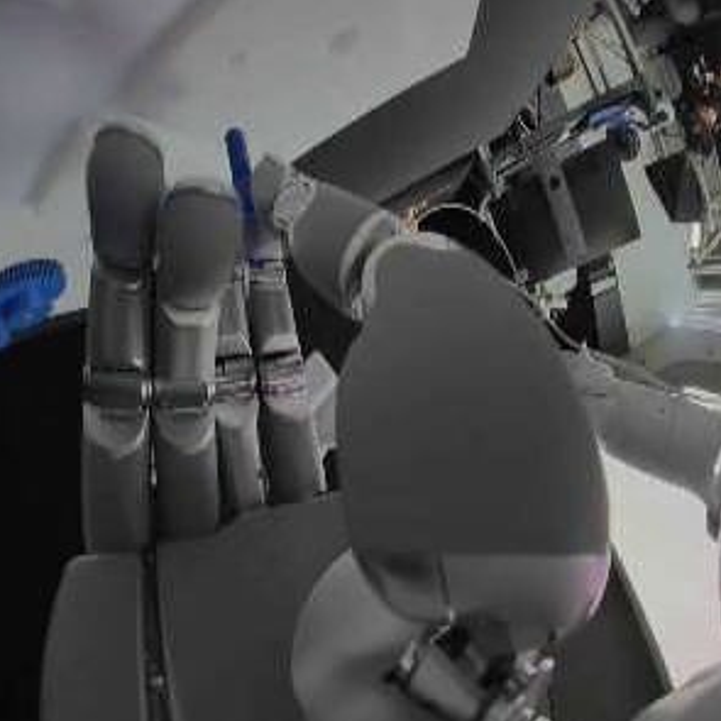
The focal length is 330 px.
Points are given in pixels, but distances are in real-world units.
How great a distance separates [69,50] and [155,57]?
0.030 m

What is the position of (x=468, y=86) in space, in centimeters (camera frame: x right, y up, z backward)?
(10.4, 19.5, -24.9)

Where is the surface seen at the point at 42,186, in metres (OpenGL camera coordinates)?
(-0.133, 0.055, -0.088)

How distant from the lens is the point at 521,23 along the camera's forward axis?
16.8 centimetres

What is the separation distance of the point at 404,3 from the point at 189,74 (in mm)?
96

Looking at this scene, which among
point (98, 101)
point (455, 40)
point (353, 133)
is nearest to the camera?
point (98, 101)

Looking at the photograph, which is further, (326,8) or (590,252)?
(590,252)

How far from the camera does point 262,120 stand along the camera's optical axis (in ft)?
0.486

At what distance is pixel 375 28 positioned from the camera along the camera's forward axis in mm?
118

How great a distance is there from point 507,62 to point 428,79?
9.3cm

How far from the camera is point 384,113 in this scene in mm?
231

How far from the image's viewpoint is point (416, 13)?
0.119 metres

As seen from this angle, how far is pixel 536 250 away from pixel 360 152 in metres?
1.019

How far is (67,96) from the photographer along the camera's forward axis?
0.063m

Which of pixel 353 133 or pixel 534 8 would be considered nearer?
pixel 534 8

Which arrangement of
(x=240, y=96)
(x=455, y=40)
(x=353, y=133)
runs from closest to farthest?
(x=240, y=96) < (x=455, y=40) < (x=353, y=133)

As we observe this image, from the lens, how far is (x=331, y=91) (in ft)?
0.506

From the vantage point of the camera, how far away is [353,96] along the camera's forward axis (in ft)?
0.561

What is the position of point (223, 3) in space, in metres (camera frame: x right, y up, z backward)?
(-0.041, 0.088, -0.070)

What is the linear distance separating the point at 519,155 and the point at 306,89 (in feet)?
3.561

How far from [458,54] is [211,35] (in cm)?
17.4

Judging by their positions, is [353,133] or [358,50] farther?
[353,133]

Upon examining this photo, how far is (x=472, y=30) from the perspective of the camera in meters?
0.160
